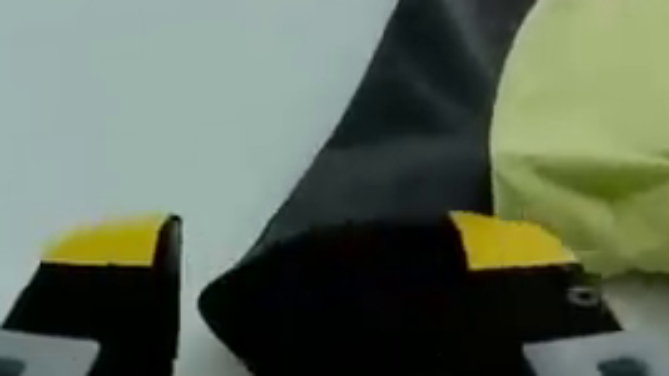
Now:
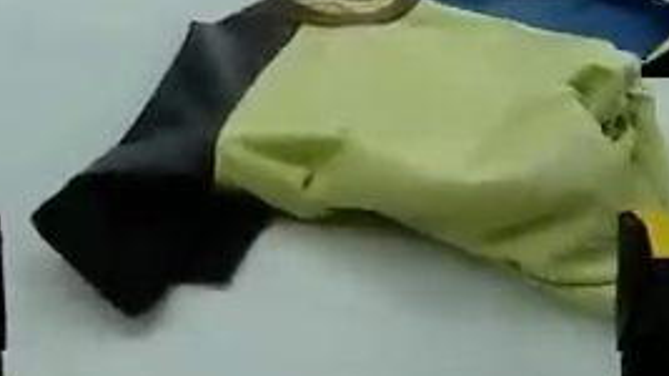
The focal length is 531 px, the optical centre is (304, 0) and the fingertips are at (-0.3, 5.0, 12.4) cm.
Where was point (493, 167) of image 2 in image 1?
out of view
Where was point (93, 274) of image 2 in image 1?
out of view
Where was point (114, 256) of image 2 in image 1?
[337, 367]
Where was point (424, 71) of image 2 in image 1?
out of view
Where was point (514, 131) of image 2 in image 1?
out of view
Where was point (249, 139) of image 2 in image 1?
[536, 160]
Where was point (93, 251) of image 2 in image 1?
[304, 361]
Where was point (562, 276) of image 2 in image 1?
out of view
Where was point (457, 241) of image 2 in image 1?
out of view
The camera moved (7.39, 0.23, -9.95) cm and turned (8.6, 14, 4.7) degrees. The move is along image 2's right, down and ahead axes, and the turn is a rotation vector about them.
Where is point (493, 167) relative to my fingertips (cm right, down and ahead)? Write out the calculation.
Match in image 1: out of view, so can't triangulate
Depth: about 23.2 cm
Right of the camera: about 8.9 cm
Down from the camera: about 7.9 cm
Offset = (right, down, depth) - fingertips = (8.9, 7.9, 23.2) - (-0.3, 5.0, 12.4) = (9.2, 2.9, 10.8) cm
Between the fingers? no
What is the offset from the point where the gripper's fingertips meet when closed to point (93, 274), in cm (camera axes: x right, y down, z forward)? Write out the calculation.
Match in image 1: out of view, so can't triangulate
Depth: about 18.9 cm
Right of the camera: about -8.9 cm
Down from the camera: about 11.6 cm
Offset = (right, down, depth) - fingertips = (-8.9, 11.6, 18.9) - (-0.3, 5.0, 12.4) = (-8.6, 6.6, 6.5) cm
Between the fingers? no
